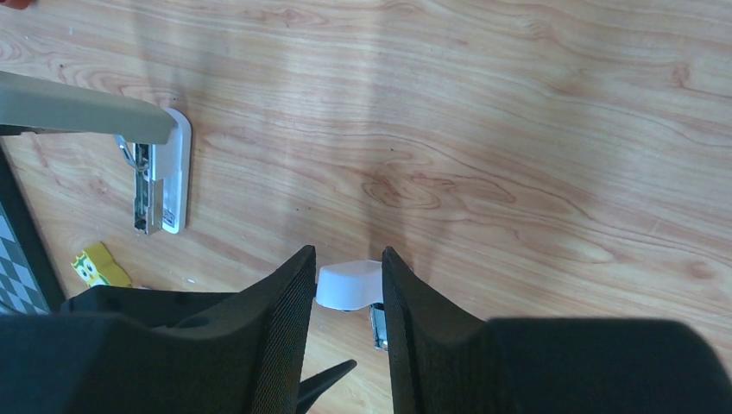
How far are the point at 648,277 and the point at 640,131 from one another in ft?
0.224

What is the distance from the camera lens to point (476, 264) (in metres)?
0.205

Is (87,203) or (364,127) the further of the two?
(87,203)

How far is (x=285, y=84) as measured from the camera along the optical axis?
214mm

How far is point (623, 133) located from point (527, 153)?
37 mm

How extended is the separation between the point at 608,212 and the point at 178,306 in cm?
21.1

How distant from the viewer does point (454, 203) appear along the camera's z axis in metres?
0.197

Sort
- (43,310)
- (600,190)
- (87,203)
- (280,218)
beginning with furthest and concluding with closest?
(43,310) > (87,203) > (280,218) > (600,190)

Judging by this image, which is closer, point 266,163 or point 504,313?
point 504,313

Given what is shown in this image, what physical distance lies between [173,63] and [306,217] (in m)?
0.136

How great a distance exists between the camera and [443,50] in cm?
17.0

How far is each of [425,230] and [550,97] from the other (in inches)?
3.61

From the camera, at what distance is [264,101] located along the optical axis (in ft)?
0.737

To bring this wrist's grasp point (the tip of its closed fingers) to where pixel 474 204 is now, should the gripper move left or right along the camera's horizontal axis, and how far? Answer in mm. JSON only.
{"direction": "right", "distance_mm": 64}

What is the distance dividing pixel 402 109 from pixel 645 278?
0.455 feet

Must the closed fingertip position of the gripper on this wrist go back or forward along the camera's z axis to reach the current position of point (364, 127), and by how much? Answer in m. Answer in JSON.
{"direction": "forward", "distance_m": 0.053}

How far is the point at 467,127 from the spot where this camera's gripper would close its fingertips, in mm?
85

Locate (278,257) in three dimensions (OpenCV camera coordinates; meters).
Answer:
(-0.062, 0.039, 0.275)

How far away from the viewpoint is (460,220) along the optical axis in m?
0.199

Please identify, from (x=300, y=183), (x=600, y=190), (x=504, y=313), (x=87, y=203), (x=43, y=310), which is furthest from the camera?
(x=43, y=310)

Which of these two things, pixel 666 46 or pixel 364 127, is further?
pixel 364 127

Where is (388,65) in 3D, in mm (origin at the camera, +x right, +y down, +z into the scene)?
(12, -69, 184)

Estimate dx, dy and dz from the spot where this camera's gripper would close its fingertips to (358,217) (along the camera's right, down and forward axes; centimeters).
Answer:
(0.3, -1.2, 7.9)

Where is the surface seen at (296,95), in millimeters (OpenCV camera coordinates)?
(-38, -63, 213)

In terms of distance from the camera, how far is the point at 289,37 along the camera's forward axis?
0.201 m

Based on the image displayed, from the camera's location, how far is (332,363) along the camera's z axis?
0.968 feet

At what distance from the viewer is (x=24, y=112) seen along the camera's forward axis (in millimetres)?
164
